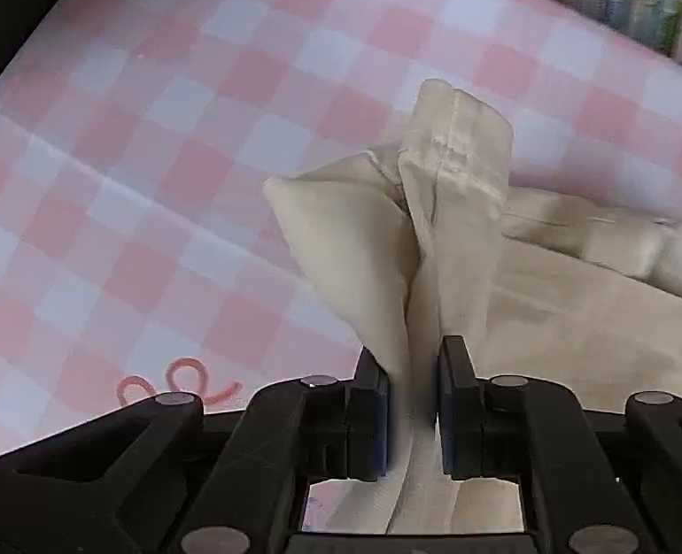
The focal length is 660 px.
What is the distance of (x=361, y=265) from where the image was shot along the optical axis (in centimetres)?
14.3

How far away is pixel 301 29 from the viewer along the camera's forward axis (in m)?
0.304

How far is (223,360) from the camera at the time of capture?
272mm

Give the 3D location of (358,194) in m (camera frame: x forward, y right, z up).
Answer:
(0.145, 0.004, 0.018)

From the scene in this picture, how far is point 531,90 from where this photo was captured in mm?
289

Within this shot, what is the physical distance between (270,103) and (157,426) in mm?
235

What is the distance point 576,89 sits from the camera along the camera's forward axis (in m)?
0.288

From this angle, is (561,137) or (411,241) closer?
(411,241)

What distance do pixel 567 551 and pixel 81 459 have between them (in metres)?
0.057

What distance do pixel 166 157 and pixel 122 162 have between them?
0.022 meters

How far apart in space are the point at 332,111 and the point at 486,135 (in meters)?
0.146

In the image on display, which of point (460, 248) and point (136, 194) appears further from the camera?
point (136, 194)

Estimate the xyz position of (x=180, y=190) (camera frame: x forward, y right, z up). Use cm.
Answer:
(29.0, -7.2, 3.7)

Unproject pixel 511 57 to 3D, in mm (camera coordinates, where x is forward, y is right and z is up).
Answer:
(294, 80, 104)

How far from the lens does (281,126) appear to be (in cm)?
29.3

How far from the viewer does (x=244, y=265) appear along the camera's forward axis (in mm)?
280

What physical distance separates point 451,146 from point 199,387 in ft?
0.538

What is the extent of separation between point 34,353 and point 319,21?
0.678ft

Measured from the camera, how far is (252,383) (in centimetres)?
26.9

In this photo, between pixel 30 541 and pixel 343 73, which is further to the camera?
pixel 343 73

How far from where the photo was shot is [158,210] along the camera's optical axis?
0.288 m

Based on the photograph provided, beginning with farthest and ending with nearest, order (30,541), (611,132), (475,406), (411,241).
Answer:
(611,132), (411,241), (475,406), (30,541)

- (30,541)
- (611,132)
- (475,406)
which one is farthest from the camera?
(611,132)
